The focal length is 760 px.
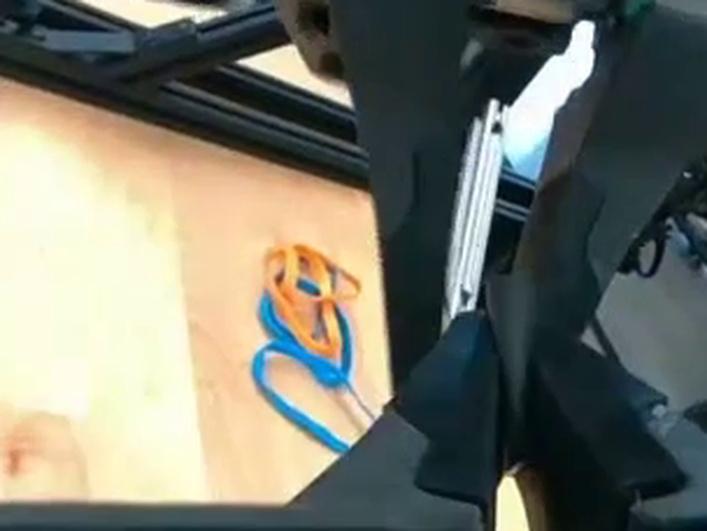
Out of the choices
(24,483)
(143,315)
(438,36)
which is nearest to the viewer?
(438,36)

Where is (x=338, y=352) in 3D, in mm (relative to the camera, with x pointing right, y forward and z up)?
(-7, 415, -47)

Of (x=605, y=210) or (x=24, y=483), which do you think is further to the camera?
(x=24, y=483)

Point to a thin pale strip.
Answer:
(475, 208)

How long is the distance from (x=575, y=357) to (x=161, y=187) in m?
0.37

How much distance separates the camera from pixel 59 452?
11.63 inches

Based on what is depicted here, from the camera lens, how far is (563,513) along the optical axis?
76mm

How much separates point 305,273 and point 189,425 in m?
0.14

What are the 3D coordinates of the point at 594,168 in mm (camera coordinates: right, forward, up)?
(37, 111, 15)

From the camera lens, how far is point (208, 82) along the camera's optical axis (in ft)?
1.59

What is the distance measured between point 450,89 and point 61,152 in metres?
0.34

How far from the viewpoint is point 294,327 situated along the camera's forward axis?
40.4 cm

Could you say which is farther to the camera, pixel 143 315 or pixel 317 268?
pixel 317 268

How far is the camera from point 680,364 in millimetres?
2571

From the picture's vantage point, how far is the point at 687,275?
322.7 cm

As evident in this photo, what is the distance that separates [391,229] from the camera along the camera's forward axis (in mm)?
116

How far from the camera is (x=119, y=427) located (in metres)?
0.32
